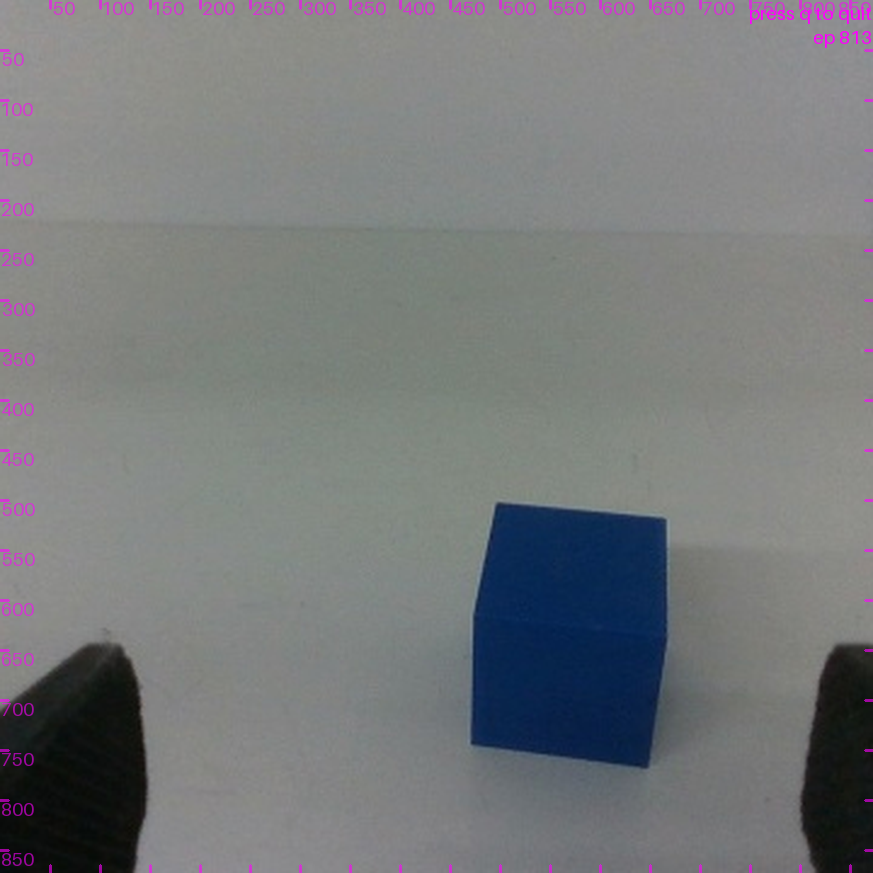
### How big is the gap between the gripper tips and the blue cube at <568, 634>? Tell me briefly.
Looks like 16.2 cm.

